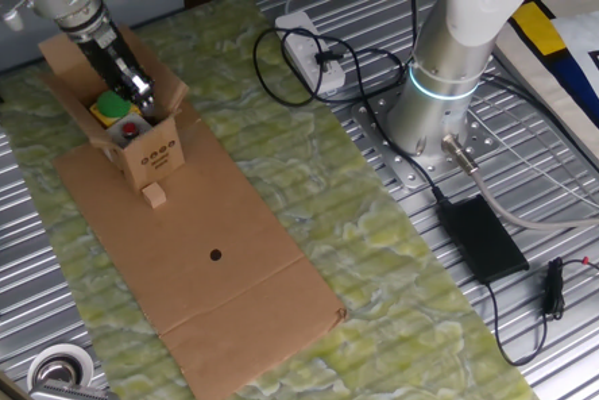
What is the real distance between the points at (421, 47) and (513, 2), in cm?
17.2
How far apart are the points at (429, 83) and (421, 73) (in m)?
0.021
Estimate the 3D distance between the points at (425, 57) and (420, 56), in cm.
1.6
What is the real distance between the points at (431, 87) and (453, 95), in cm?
4.2
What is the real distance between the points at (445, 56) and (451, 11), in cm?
9.3
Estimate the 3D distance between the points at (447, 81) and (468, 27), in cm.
12.0
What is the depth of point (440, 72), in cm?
102.7
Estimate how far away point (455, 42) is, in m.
0.965
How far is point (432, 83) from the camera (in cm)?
105.5
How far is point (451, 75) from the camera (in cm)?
102.5
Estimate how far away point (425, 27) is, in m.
1.008
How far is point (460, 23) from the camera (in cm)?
92.6
